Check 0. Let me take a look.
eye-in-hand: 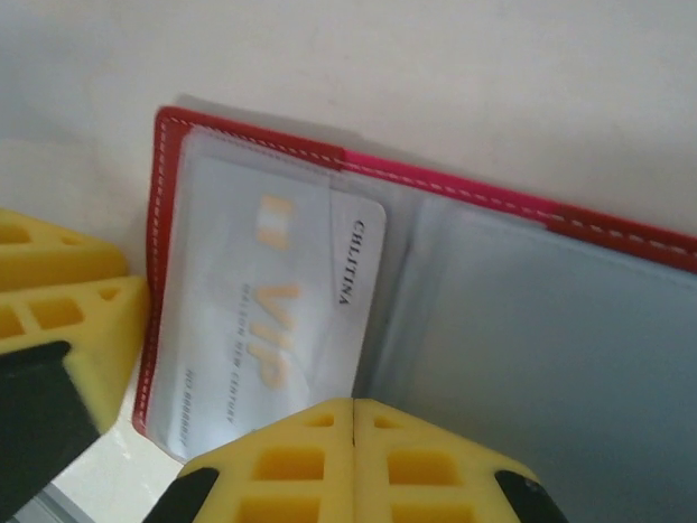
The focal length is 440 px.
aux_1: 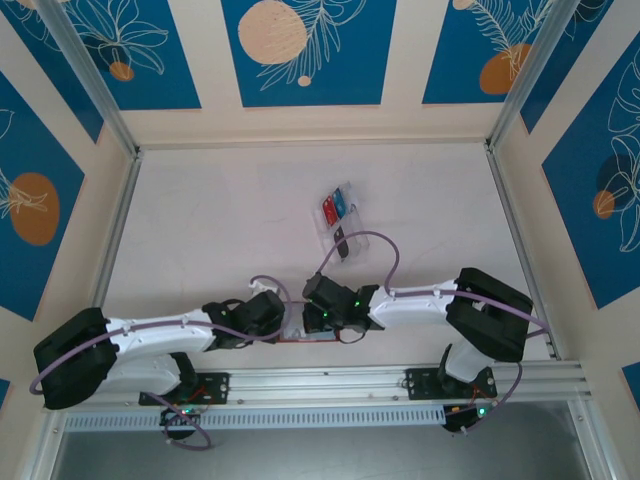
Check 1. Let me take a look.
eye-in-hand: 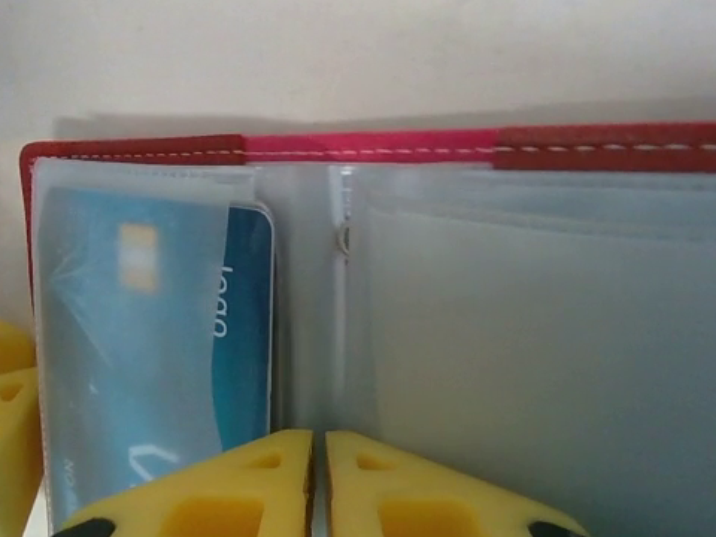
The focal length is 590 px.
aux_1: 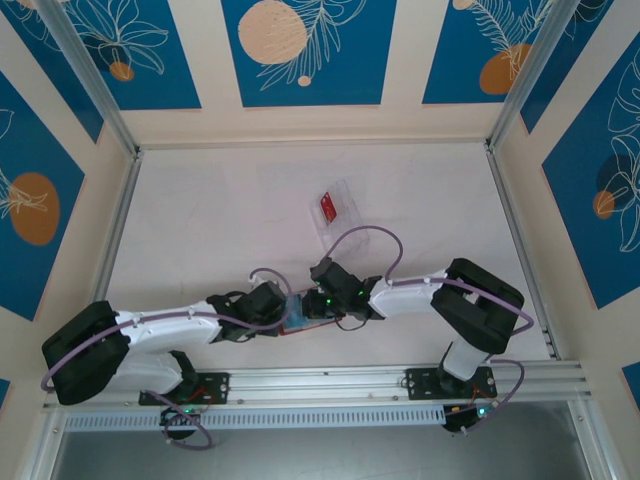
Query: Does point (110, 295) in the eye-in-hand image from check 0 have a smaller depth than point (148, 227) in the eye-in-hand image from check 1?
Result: no
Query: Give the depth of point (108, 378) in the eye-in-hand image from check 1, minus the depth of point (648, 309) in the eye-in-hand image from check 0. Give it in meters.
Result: 0.030 metres
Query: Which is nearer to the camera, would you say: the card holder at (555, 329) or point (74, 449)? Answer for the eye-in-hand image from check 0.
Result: the card holder at (555, 329)
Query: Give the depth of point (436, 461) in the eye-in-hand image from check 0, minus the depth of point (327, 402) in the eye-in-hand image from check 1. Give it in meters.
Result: -0.025 metres
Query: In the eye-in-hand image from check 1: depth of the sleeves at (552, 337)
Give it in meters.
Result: 0.078 metres
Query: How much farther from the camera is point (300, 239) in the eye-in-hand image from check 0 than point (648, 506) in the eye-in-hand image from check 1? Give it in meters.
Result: 0.024 metres
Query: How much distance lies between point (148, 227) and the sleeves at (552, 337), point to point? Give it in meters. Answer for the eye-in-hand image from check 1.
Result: 0.064 metres
